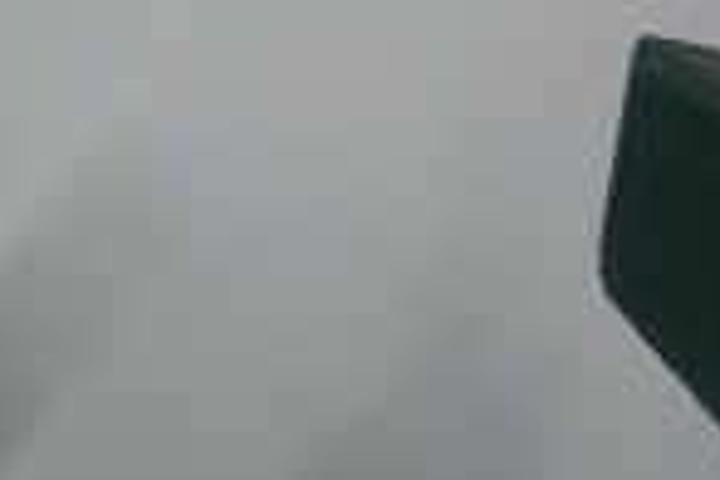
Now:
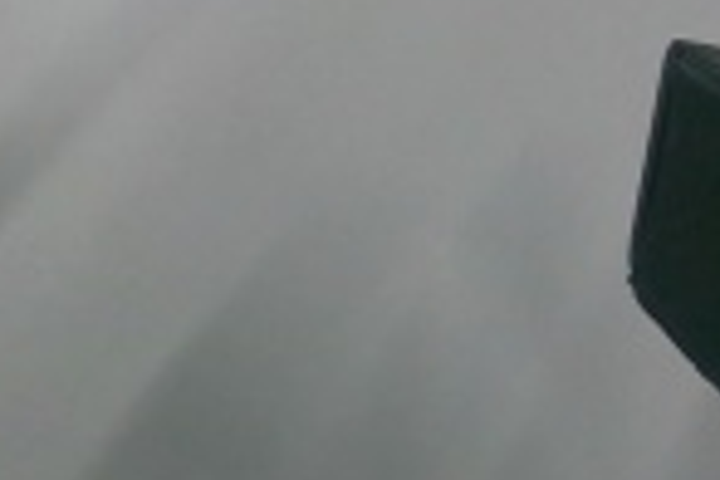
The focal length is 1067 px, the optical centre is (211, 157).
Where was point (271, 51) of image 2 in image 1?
[214, 341]
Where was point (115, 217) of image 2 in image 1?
out of view
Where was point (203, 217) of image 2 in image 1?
out of view
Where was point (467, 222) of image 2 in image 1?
out of view
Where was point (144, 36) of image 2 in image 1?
[92, 326]
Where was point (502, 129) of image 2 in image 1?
[436, 424]
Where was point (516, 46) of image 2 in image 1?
[450, 334]
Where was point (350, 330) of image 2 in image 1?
out of view
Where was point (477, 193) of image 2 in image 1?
out of view
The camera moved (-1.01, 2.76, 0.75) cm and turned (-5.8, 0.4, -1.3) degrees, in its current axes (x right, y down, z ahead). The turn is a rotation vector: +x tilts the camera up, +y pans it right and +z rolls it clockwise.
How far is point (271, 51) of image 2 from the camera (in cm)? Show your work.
In image 1: (214, 341)
Lens distortion: small
With the camera's turn undone = (214, 341) rotated by (5.8, -0.4, 1.3) degrees = (204, 231)
Parallax in y = 231 - 51 = 180 px
Pixels from centre = 231 - 157 = 74 px
Depth = (focal length × move down - pixels from centre × move ahead) / parallax = (1067 × 2.76 - 74 × 0.75) / 180 = (2944.92 - 55.5) / 180 = 2889.42 / 180 = 16.1 cm
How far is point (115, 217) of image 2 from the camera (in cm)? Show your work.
In image 1: out of view, so can't triangulate
Depth ≈ 14.7 cm
